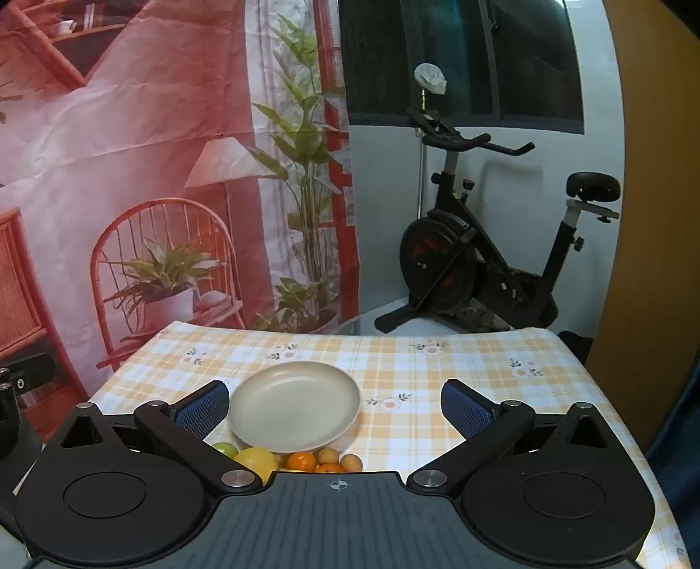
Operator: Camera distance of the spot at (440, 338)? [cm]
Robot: The spot at (440, 338) sits about 62.2 cm away.
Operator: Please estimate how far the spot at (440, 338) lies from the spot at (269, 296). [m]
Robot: Around 0.581 m, point to point.
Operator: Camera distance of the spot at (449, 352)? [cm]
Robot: 57.2 cm, roughly.
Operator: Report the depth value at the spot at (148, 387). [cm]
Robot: Close to 53.0 cm.
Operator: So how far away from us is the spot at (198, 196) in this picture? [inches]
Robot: About 29.8 in.
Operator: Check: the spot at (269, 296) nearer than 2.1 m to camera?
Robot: yes
